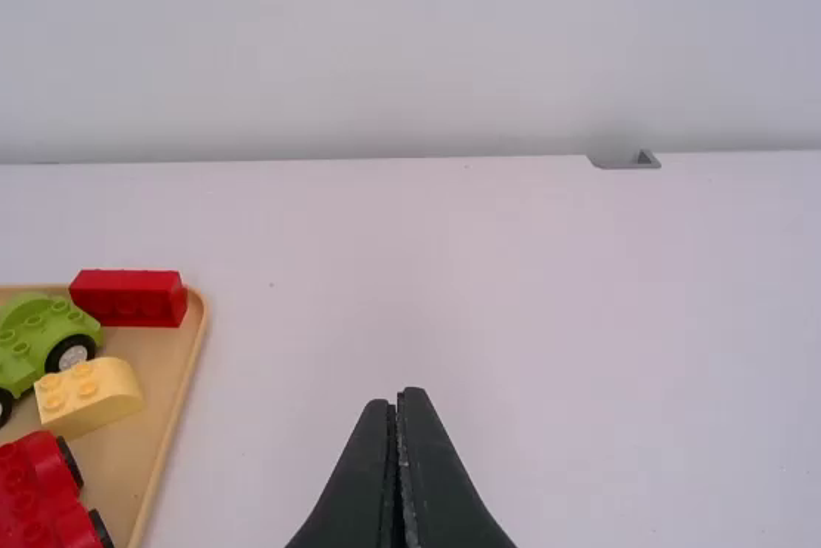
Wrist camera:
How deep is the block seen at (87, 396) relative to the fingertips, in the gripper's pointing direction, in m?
about 0.156 m
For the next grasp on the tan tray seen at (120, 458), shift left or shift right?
left
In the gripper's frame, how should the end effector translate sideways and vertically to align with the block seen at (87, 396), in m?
0.158 m to the left; 0.142 m down
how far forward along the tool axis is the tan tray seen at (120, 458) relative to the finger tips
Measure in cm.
about 13.4 cm
